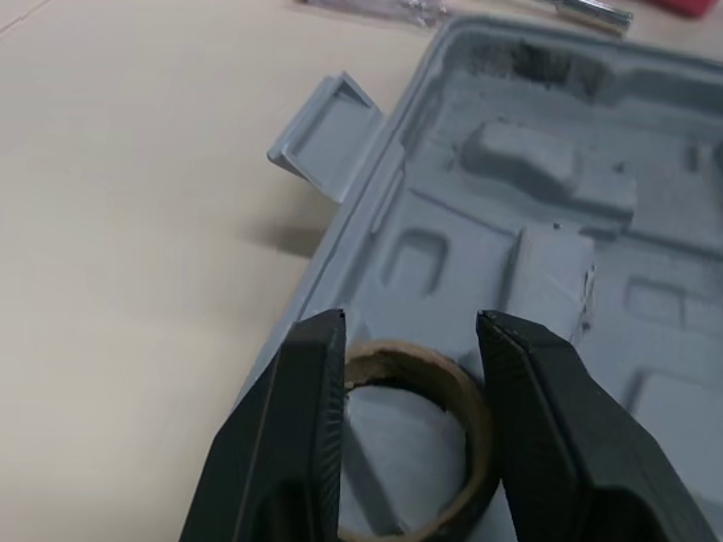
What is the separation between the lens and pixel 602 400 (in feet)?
0.218

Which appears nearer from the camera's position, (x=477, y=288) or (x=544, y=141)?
(x=477, y=288)

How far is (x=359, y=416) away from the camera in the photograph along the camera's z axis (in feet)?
0.320

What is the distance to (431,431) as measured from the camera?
0.096m

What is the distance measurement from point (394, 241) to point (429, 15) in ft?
0.502

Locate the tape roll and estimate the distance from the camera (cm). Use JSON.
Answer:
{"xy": [394, 541], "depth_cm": 8.2}

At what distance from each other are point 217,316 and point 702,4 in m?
0.274

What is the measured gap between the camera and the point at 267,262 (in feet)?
0.432

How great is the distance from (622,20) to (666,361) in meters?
0.191

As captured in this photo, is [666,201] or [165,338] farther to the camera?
[666,201]

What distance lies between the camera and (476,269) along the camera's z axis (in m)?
0.125

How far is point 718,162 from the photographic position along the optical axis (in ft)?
0.530

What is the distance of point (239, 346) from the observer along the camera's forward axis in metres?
0.115

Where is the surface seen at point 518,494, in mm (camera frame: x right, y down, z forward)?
(24, 33, 77)

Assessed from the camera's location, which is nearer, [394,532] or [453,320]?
[394,532]

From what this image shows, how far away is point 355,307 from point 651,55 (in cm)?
15.0

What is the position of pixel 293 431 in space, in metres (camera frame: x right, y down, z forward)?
(-0.008, 0.020, 0.064)

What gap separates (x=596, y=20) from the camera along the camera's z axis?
0.795 ft
